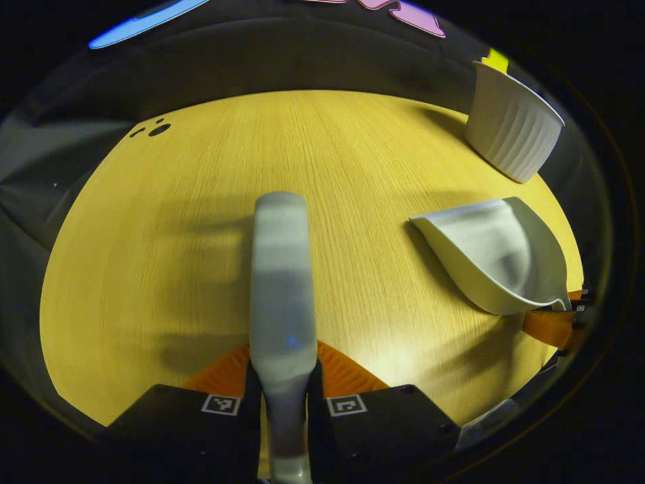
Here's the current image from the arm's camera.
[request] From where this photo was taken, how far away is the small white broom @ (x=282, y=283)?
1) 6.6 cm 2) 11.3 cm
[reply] 2) 11.3 cm
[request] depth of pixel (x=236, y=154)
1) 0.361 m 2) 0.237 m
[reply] 2) 0.237 m
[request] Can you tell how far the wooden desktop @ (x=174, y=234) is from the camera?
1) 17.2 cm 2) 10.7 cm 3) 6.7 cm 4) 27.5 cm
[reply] 1) 17.2 cm
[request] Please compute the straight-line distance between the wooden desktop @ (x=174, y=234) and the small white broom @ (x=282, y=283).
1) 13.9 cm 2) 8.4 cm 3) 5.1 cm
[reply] 1) 13.9 cm
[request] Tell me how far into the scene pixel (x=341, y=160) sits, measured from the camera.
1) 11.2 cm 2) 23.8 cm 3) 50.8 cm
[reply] 2) 23.8 cm
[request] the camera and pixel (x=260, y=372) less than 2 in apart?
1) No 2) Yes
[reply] 1) No
